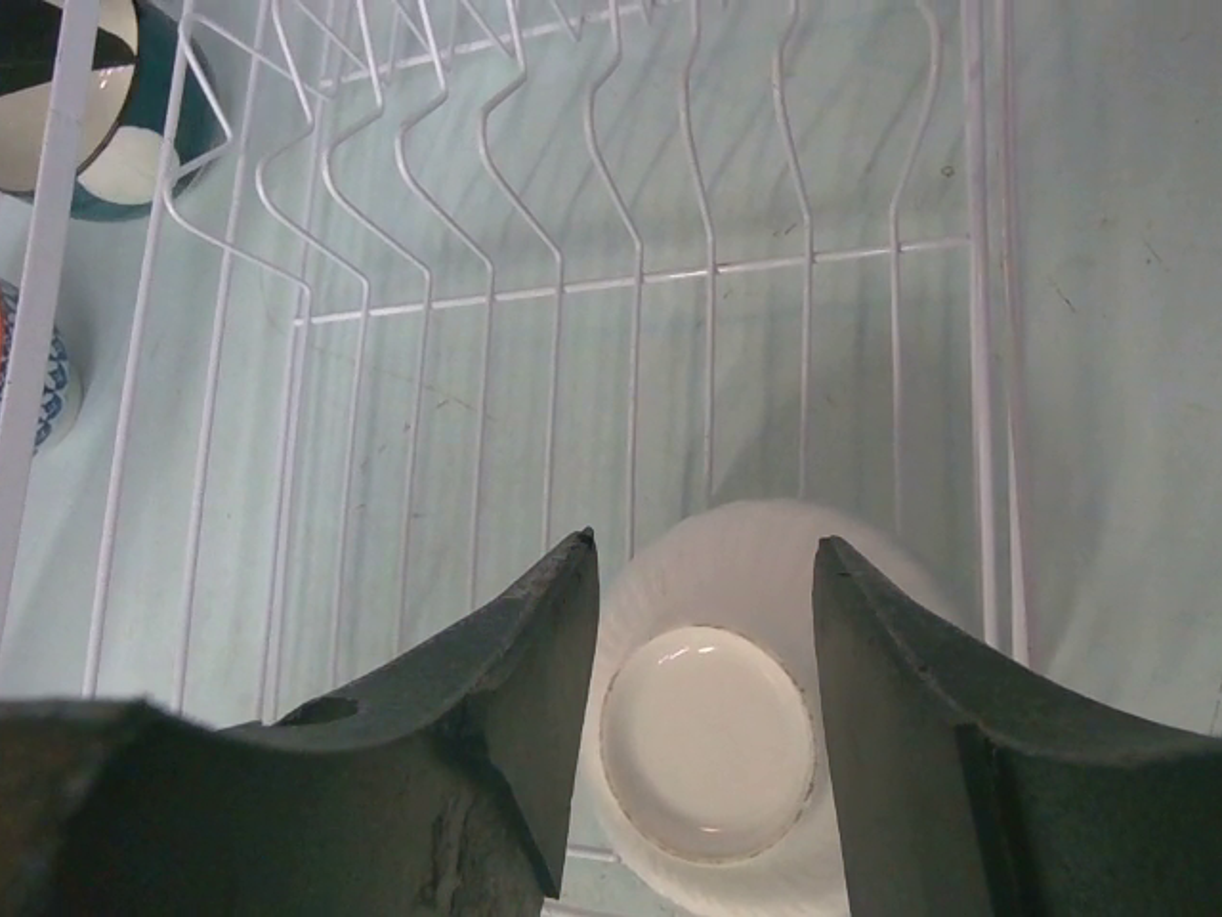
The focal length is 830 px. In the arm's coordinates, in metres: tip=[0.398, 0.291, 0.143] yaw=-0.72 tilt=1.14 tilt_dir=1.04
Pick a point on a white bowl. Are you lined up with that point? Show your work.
White bowl: at (701, 740)
Where the gripper would land if it went straight down: (773, 568)
Error right in the image ~ -0.017 m
Error up in the image ~ -0.038 m
Image right, in the arm's axes = (cos(yaw), sin(yaw)) = (cos(-0.72), sin(-0.72)) = (0.752, -0.659)
Image up, in the arm's axes = (-sin(yaw), cos(yaw)) = (0.659, 0.752)
Move = error right * image right + error up * image up = -0.017 * (0.752, -0.659) + (-0.038) * (0.659, 0.752) = (-0.038, -0.017) m
Target = tip + move = (0.398, 0.291) + (-0.038, -0.017) = (0.360, 0.274) m
Distance to move = sqrt((-0.038)**2 + (-0.017)**2) = 0.042 m
Lined up (within 0.02 m)? 0.042 >= 0.02, so no
